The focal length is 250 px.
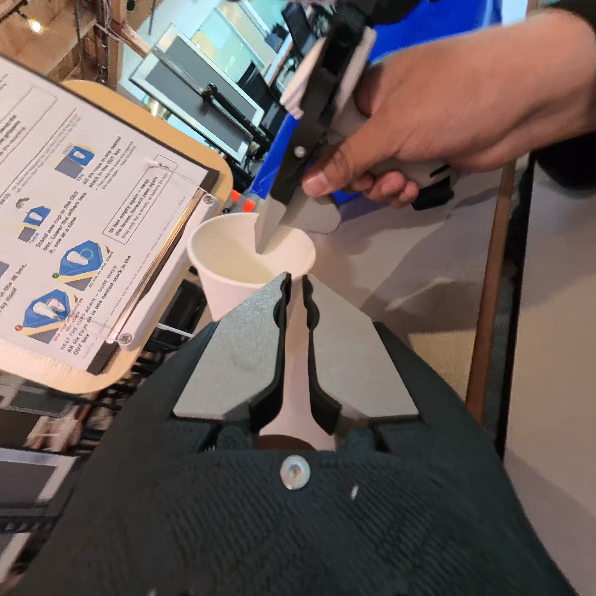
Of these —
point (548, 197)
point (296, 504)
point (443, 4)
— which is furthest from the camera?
point (443, 4)

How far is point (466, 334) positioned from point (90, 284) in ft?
1.22

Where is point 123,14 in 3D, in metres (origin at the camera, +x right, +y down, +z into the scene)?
(-2.887, -4.693, 4.134)

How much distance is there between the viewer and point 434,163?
16.9 cm

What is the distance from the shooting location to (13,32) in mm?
3345

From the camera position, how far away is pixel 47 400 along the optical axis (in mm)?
1524

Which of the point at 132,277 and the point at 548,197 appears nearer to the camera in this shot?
the point at 548,197

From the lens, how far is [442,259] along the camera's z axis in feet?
0.69

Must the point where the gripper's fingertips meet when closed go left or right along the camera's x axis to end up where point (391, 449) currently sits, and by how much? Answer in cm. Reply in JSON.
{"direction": "right", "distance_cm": 2.2}

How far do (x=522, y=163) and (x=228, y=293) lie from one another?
250mm

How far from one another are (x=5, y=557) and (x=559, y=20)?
3.425ft

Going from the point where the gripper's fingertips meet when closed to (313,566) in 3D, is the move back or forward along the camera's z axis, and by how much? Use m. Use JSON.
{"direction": "back", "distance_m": 0.114}

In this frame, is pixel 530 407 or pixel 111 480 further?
pixel 530 407

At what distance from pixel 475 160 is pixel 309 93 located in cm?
10.5

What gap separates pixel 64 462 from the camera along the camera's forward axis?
57.3 cm

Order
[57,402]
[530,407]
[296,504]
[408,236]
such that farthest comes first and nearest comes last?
1. [57,402]
2. [408,236]
3. [530,407]
4. [296,504]

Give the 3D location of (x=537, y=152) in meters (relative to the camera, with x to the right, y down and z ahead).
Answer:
(0.156, -0.095, 0.163)

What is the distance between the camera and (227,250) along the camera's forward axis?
209 millimetres

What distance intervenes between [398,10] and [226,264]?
7.22 inches

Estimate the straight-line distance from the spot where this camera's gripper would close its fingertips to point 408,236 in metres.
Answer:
0.15

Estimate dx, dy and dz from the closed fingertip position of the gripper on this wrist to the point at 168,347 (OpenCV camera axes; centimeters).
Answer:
(-90.9, 36.0, 160.3)

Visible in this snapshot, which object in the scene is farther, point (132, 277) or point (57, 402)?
point (57, 402)

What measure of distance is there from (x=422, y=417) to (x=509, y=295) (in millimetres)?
150

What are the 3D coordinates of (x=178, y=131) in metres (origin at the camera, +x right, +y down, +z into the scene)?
(-0.160, -0.223, 0.335)

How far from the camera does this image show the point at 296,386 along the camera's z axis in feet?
0.87

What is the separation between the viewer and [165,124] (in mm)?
331

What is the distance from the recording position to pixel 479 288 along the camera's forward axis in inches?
6.99
